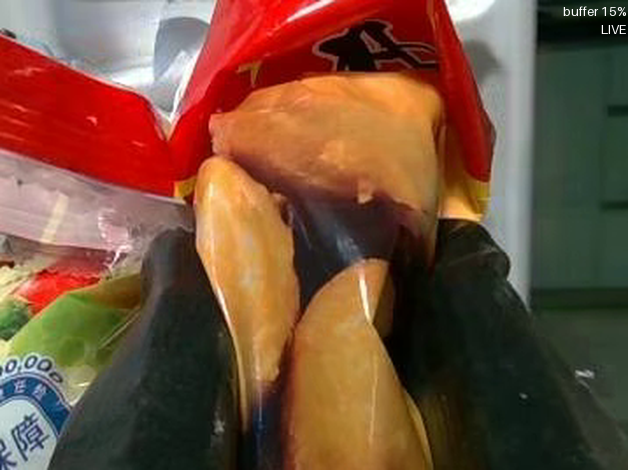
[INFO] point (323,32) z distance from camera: 8.2 cm
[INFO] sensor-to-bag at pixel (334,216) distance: 7.4 cm
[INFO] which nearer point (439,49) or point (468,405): point (468,405)
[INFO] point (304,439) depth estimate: 6.6 cm
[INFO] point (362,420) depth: 6.5 cm
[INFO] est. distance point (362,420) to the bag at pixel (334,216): 2.1 cm
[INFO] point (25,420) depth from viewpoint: 9.6 cm
